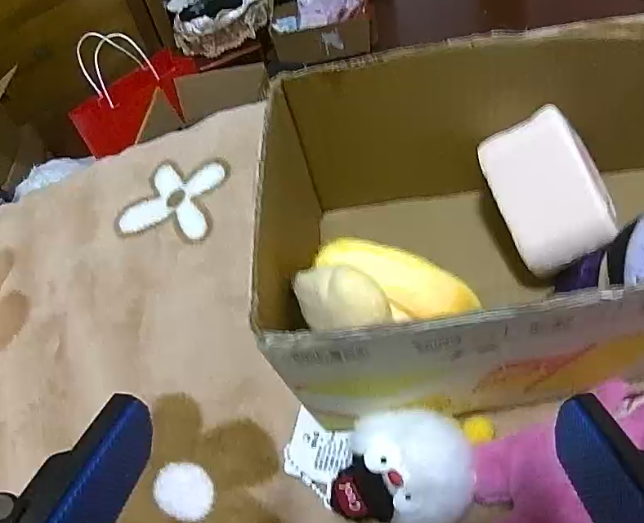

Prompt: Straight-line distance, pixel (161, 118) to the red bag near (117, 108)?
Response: 78mm

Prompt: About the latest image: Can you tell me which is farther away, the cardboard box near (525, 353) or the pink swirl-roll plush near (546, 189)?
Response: the pink swirl-roll plush

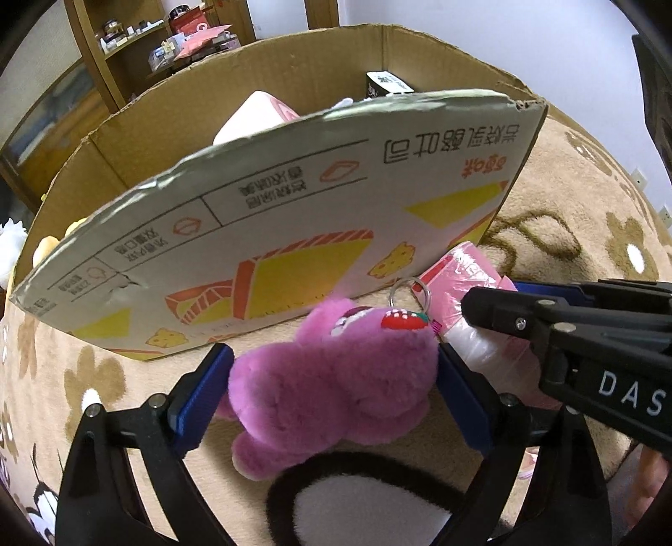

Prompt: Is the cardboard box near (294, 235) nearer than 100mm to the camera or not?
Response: yes

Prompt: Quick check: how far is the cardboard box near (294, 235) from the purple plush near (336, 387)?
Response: 56mm

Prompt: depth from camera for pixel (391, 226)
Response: 92mm

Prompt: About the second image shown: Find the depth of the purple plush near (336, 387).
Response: 89mm

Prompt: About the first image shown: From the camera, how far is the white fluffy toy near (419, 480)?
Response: 192mm

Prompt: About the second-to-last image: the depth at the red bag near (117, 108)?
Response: 761mm

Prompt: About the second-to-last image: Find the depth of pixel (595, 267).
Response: 213mm

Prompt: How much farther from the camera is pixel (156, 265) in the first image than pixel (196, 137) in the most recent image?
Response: 179mm

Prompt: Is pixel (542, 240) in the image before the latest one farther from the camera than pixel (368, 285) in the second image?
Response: yes

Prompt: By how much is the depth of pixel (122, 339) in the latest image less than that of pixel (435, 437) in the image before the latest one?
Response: 98mm

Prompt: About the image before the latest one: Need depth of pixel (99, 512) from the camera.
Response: 80mm

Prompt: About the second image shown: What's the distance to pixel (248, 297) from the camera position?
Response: 105mm

